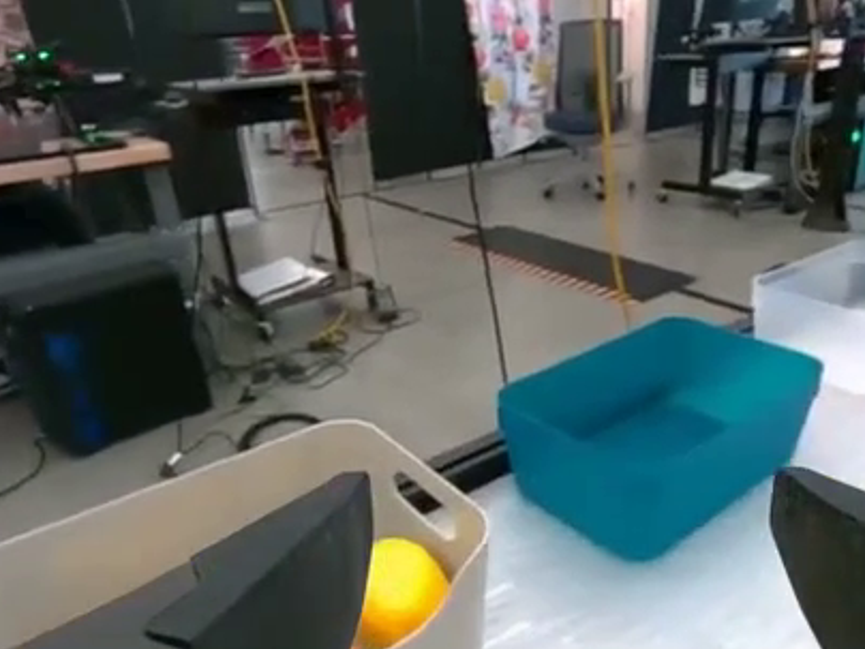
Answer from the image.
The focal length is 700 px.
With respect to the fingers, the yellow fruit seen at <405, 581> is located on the left.
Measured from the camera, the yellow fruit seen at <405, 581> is 30.6 cm away.
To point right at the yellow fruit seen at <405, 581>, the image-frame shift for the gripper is down.
